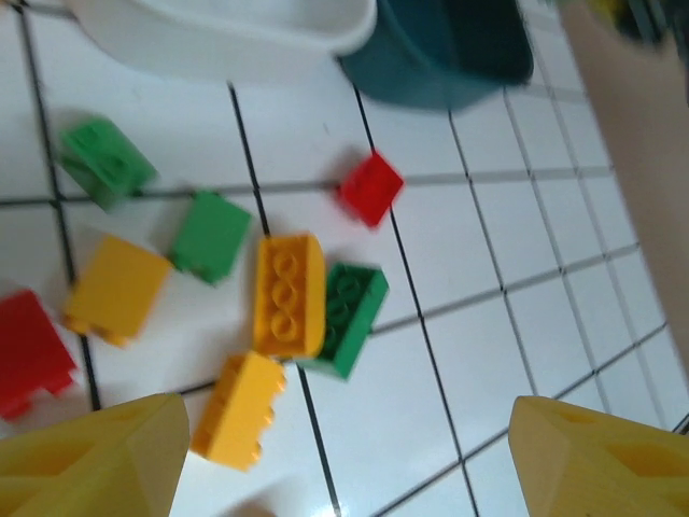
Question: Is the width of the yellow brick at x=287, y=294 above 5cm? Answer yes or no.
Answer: no

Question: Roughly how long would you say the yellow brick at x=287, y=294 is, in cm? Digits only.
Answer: 6.4

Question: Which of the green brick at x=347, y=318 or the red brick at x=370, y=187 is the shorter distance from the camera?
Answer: green brick

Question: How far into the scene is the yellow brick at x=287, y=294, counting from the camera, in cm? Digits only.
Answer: 22.4

